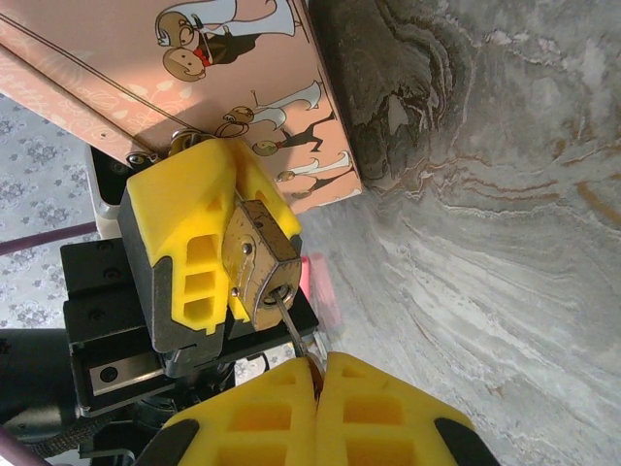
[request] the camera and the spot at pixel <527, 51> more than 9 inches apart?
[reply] no
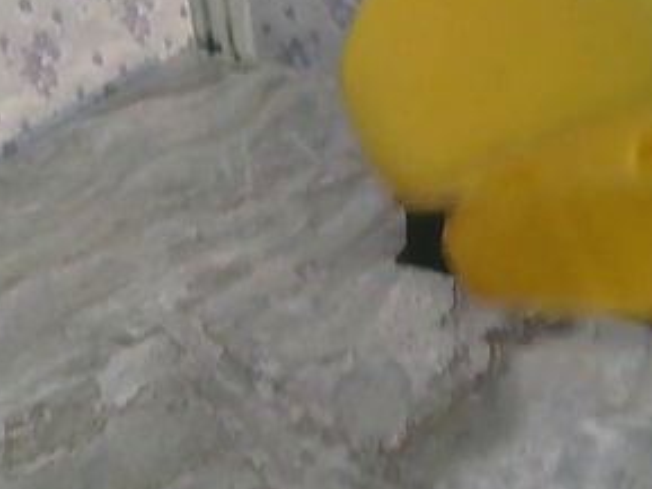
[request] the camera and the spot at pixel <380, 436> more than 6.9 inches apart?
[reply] yes
